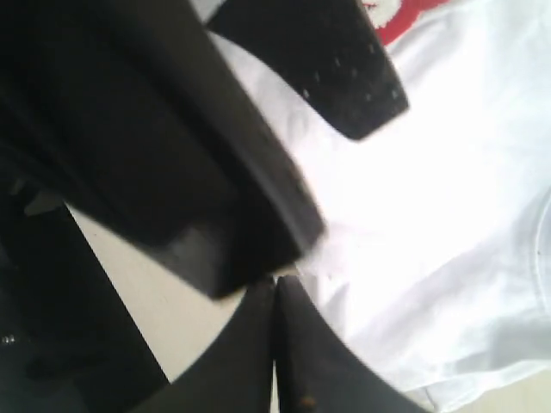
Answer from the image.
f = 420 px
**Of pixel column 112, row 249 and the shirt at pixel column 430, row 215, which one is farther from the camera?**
pixel column 112, row 249

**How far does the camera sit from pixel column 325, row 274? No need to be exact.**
288 millimetres

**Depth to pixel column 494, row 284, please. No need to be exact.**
252 millimetres

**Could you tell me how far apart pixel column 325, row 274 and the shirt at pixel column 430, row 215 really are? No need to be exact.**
79 millimetres

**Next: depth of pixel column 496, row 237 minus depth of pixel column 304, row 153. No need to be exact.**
-47 millimetres

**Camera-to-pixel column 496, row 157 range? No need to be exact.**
255 millimetres

